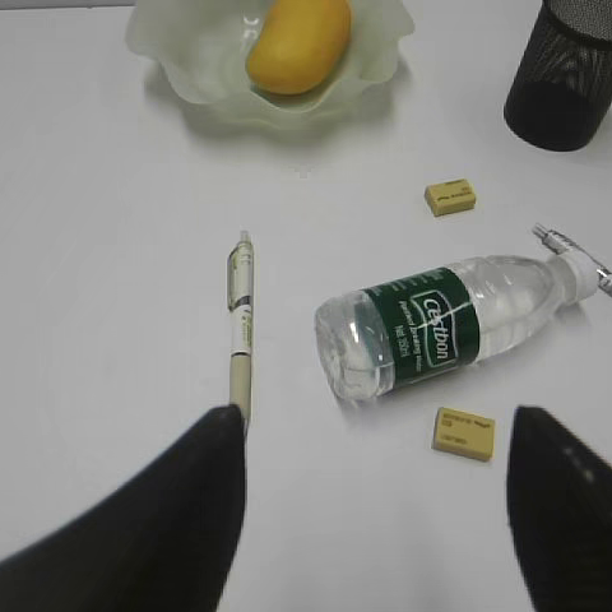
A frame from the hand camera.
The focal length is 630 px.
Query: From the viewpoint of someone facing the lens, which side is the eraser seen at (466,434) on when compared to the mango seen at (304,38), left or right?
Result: left
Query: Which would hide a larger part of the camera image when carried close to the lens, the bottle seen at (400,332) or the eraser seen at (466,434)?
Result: the bottle
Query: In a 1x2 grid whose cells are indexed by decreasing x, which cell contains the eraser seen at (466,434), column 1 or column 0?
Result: column 0
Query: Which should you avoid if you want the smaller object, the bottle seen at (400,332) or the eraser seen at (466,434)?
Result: the bottle
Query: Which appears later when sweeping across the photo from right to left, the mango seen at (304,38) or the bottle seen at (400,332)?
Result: the mango
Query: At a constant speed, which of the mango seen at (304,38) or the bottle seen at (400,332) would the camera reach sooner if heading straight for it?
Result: the bottle
